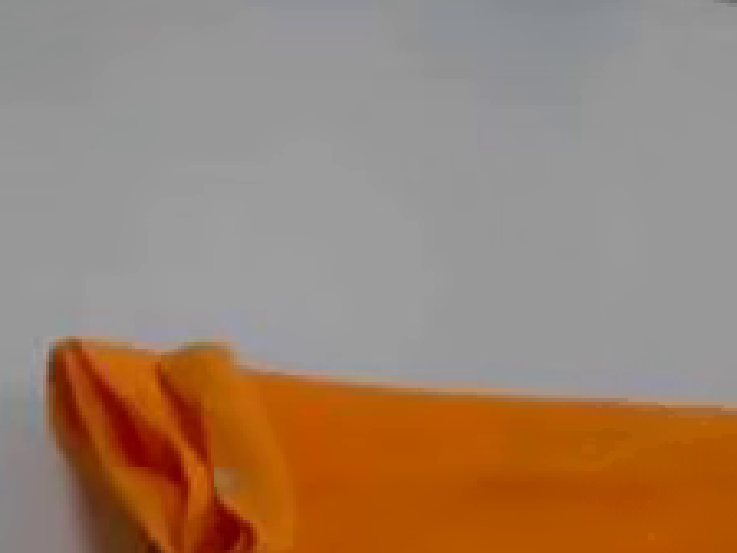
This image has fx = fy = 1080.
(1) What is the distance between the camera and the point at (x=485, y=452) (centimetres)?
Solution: Close to 28.7 cm.
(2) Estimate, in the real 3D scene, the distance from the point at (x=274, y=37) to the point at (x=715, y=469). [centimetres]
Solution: Straight line: 30.1 cm.
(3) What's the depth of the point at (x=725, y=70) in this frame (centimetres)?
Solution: I'd say 62.9 cm.
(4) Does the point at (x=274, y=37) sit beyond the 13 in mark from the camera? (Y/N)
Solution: Y
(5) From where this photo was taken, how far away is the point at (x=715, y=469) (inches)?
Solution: 11.9 in or so.
